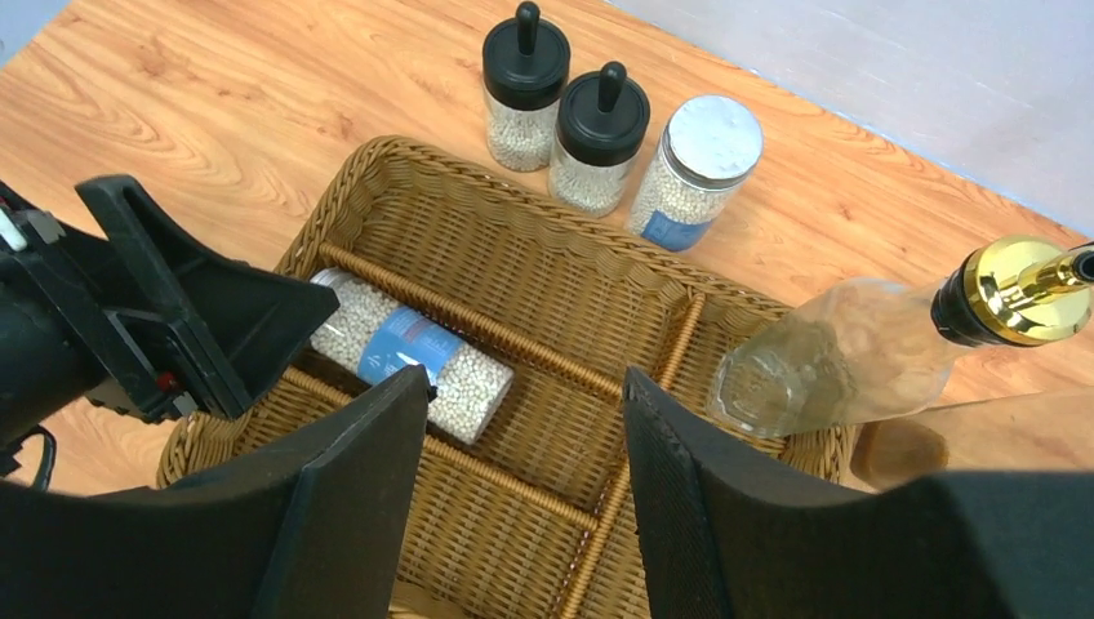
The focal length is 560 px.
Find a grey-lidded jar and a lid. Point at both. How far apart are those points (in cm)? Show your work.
Grey-lidded jar: pixel (605, 103), depth ≈ 35.9 cm
Lid: pixel (525, 48), depth ≈ 37.0 cm
Difference in the image plane ≈ 6.6 cm
Depth difference = 37.0 - 35.9 = 1.1 cm
Straight-line distance = √(difference in the image plane² + depth difference²) = √(6.6² + 1.1²) = 6.7 cm
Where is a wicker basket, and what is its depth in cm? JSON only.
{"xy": [568, 297], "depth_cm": 44.0}
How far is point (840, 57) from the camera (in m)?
0.456
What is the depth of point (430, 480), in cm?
39.7
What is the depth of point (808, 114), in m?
0.505
